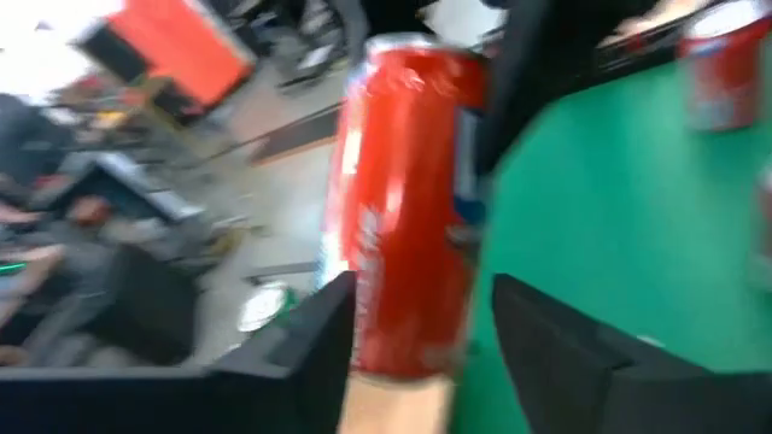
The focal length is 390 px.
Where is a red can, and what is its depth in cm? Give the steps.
Location: (390, 216)
Edge pixels: (389, 377), (413, 33)
Apparent size = √((413 − 389)² + (377 − 33)²) = 345 px
Physical size ≈ 12.0 cm
Distance = focal length × physical size ÷ apparent size = 390 × 12.0 ÷ 345 = 13.6 cm
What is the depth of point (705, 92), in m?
0.405
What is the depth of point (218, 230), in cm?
300.6
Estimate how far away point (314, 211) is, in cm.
248.6
